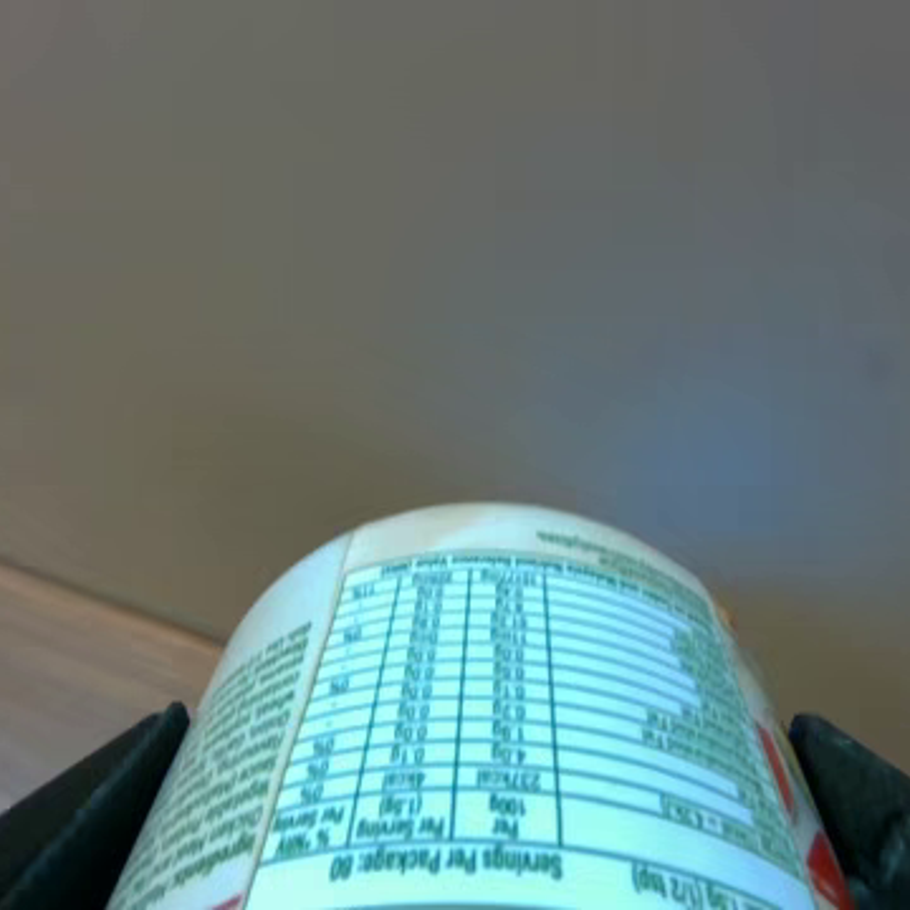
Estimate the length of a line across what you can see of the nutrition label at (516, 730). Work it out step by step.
Actual size ≈ 4.2 cm
Endpoints: (299, 730), (752, 730)
Size in pixels = 752 - 299 = 453 px
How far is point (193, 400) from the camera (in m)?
0.290
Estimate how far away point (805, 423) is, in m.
0.205
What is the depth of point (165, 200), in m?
0.244
